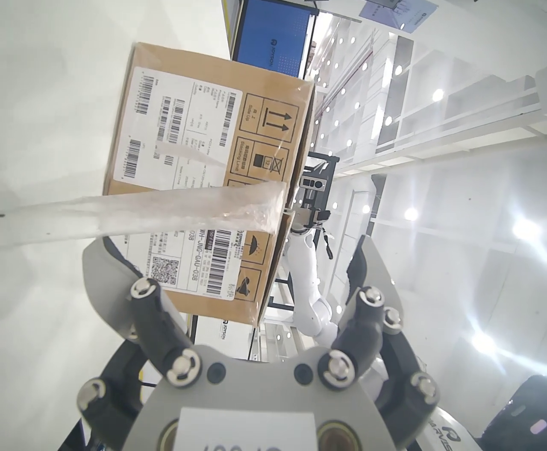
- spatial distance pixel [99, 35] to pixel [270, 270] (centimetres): 22.7
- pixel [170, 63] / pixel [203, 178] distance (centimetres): 10.0
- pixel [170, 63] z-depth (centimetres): 16.6
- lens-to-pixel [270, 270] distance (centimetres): 20.2
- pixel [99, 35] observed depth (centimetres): 12.7
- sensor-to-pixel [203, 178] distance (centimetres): 18.1
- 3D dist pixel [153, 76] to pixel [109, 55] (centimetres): 3.3
